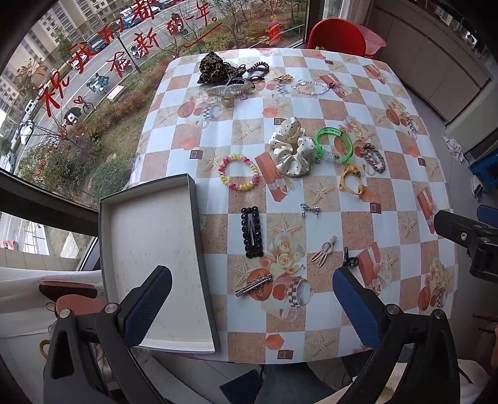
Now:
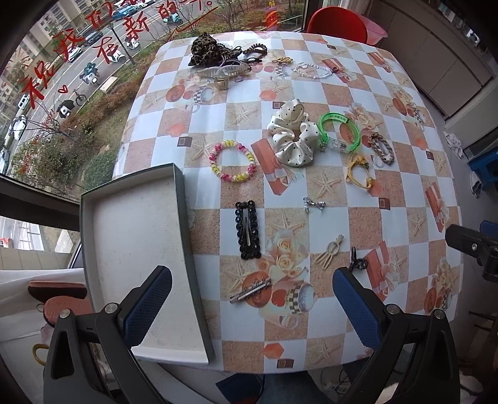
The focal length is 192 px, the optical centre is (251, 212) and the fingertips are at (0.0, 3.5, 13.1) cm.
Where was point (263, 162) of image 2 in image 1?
[265, 173]
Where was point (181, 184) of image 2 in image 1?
[194, 192]
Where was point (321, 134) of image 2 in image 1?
[316, 147]
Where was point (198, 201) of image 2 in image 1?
[209, 207]
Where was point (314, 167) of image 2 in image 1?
[310, 177]
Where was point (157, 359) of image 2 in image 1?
[168, 349]
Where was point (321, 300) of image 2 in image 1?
[317, 294]
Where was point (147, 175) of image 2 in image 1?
[164, 183]
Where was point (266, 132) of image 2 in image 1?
[268, 147]
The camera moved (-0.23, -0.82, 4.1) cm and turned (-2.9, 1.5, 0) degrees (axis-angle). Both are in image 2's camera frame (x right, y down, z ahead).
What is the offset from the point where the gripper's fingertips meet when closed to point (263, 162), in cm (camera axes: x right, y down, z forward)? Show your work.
In image 1: (265, 173)
Lens distortion: small
Corrected for the turn = (265, 173) rotated by (2.9, -1.5, 0) degrees = (260, 163)
Parallax in x = 260 - 263 = -3 px, too small to triangulate
Depth: about 28.4 cm
Right of the camera: about 1.9 cm
Down from the camera: about -7.5 cm
From the fingertips = (right, down, depth) - fingertips = (1.9, -7.5, 28.4) - (0.0, 3.5, 13.1) = (1.9, -11.0, 15.3) cm
If I closed now, would that point be between the fingertips? no
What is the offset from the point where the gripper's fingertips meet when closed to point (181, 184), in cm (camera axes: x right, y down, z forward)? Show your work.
In image 1: (194, 192)
Lens distortion: small
Corrected for the turn = (194, 192) rotated by (2.9, -1.5, 0) degrees = (188, 182)
Parallax in x = 188 - 181 = 7 px, too small to triangulate
Depth: about 26.6 cm
Right of the camera: about -10.2 cm
Down from the camera: about -4.2 cm
From the fingertips = (right, down, depth) - fingertips = (-10.2, -4.2, 26.6) - (0.0, 3.5, 13.1) = (-10.2, -7.7, 13.5) cm
If I closed now, would that point be between the fingertips? no
